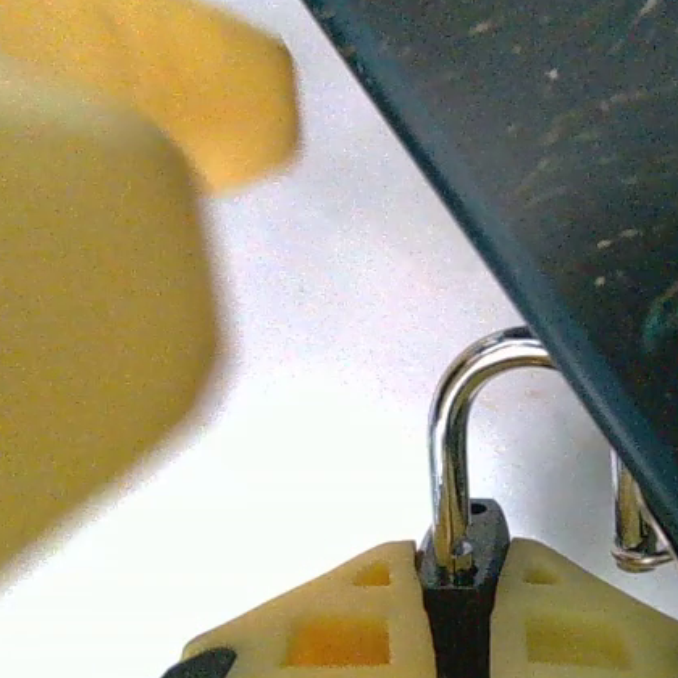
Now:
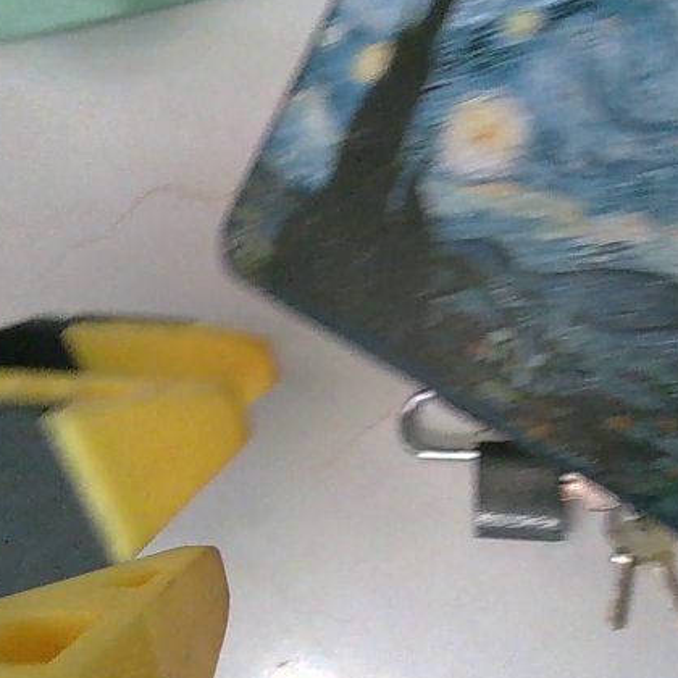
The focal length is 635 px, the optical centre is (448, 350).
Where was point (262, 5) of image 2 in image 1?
out of view
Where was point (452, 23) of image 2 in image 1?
out of view
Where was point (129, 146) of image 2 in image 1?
out of view
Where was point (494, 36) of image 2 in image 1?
out of view
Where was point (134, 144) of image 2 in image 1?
out of view
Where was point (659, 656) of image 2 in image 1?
out of view
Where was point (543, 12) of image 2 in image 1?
out of view
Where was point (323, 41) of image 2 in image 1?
out of view
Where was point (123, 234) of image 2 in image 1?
out of view
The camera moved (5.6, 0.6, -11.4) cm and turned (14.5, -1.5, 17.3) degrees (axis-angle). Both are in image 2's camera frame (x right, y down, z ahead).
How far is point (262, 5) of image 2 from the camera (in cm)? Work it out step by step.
Match in image 1: out of view, so can't triangulate
Depth ≈ 28.1 cm
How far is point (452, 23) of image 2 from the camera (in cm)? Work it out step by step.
Match in image 1: out of view, so can't triangulate
Depth ≈ 15.9 cm
